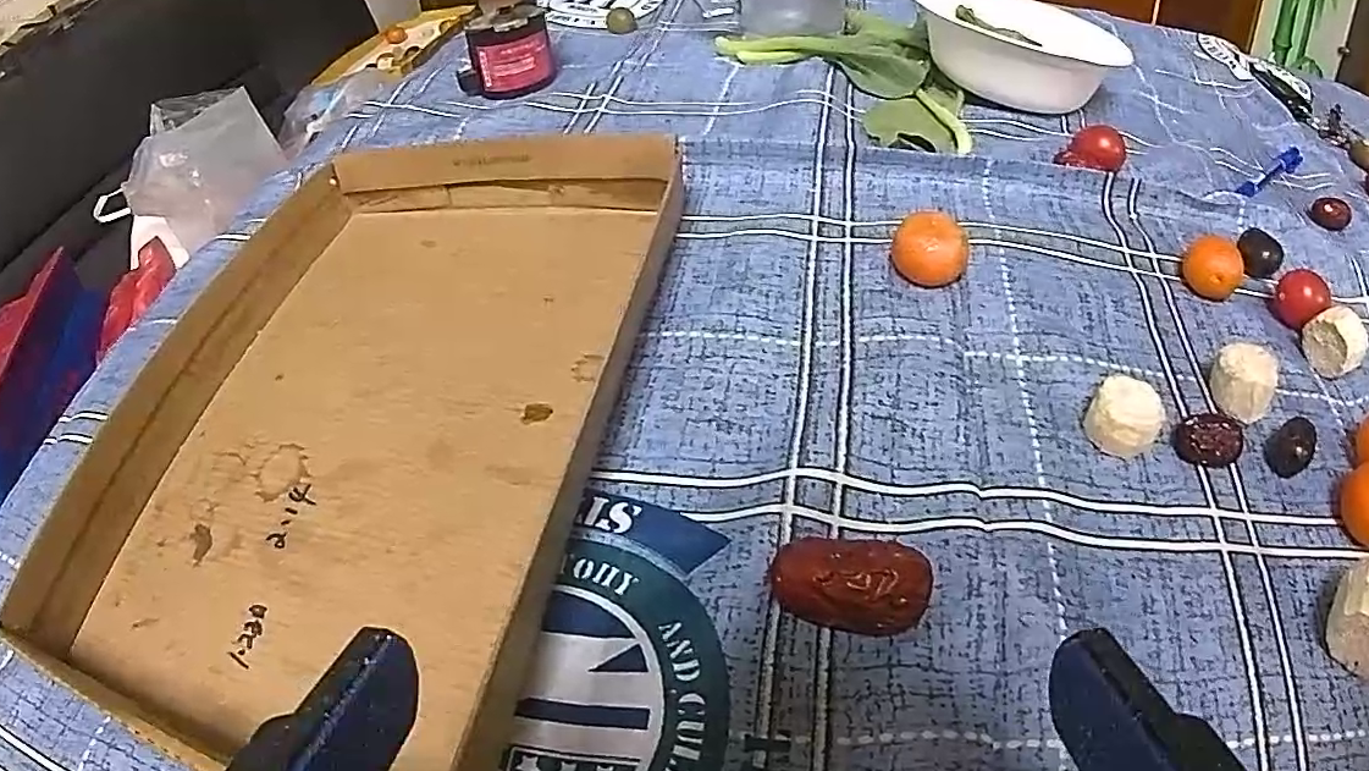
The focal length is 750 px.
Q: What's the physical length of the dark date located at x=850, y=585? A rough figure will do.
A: Roughly 5 centimeters at its longest.
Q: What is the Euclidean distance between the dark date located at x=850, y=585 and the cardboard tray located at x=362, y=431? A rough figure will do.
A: Best guess: 19 centimeters.
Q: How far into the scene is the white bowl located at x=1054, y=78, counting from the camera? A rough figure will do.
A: Estimated at 39 centimeters.
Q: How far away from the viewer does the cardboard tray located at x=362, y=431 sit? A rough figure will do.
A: The camera is 26 centimeters from the cardboard tray located at x=362, y=431.
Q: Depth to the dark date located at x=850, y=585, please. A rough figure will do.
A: Maybe 19 centimeters.
